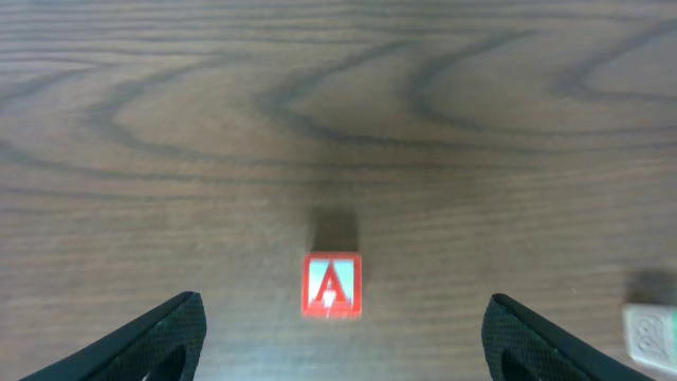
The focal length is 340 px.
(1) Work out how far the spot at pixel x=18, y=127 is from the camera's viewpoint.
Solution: The spot at pixel x=18, y=127 sits about 22.2 cm away.
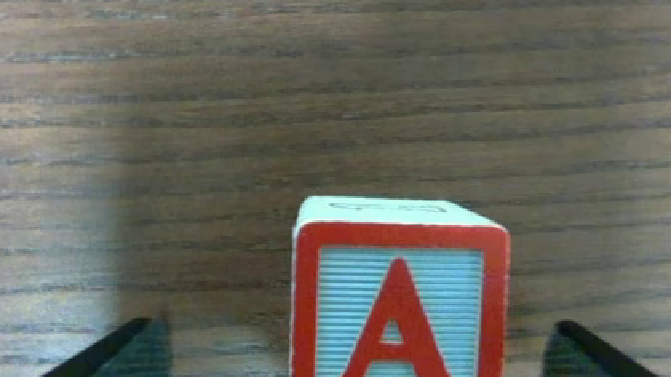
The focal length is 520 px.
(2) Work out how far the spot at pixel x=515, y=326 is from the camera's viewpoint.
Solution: The spot at pixel x=515, y=326 sits about 10.5 cm away.
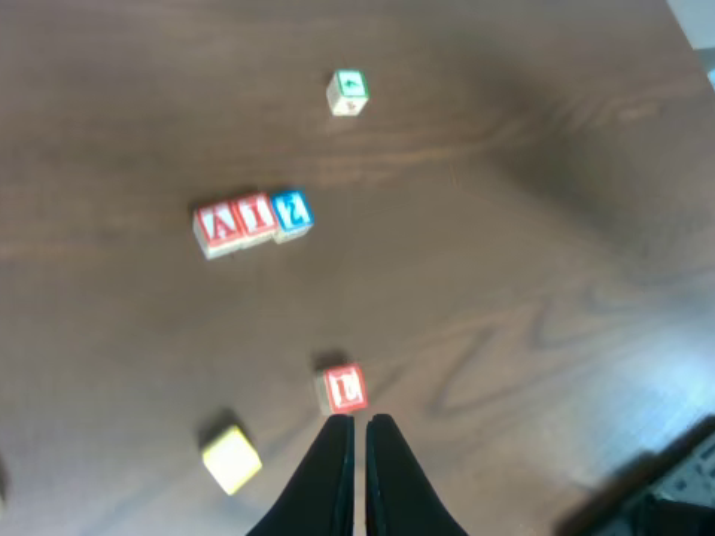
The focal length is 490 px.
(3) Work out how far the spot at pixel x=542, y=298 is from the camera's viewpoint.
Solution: The spot at pixel x=542, y=298 sits about 52.4 cm away.
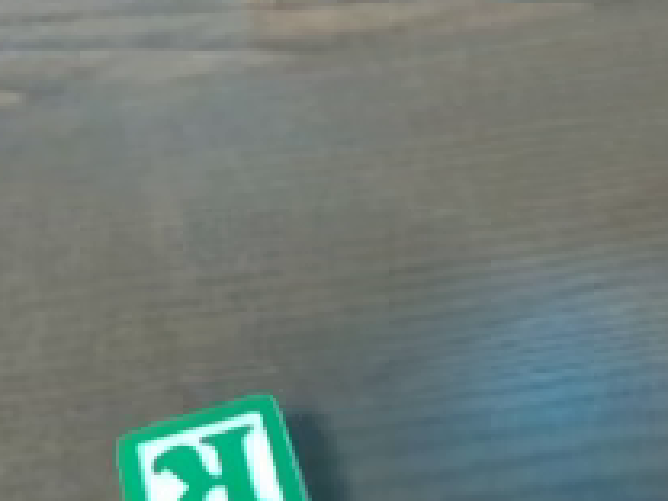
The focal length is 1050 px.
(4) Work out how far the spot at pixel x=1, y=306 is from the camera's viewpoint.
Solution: The spot at pixel x=1, y=306 sits about 25.8 cm away.
